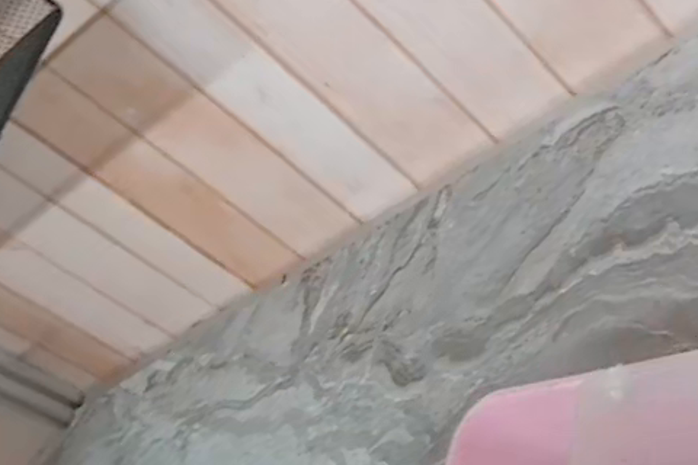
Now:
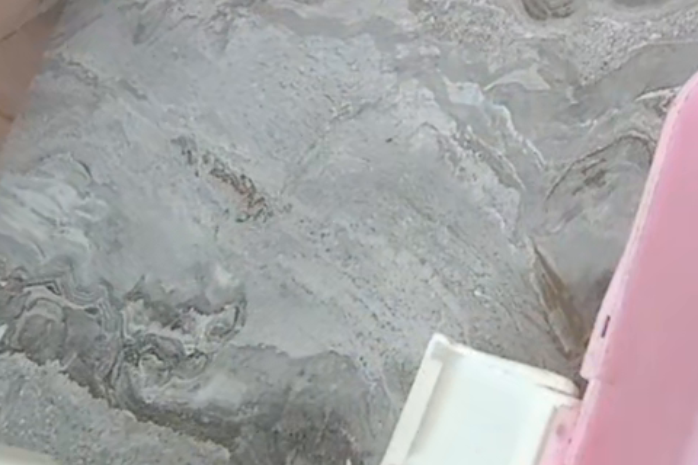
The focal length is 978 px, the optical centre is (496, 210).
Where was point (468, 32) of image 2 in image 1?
[356, 407]
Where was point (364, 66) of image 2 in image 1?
[286, 452]
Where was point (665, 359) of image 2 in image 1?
out of view
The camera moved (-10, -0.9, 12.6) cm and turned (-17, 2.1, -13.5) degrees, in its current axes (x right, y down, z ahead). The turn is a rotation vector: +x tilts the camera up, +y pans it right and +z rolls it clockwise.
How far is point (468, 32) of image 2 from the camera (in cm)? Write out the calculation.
In image 1: (356, 407)
Lens distortion: small, but non-square pixels can throw off triangulation
Depth by eye ≈ 49.8 cm
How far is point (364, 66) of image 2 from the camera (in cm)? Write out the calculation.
In image 1: (286, 452)
Lens distortion: small, but non-square pixels can throw off triangulation
Depth by eye ≈ 53.2 cm
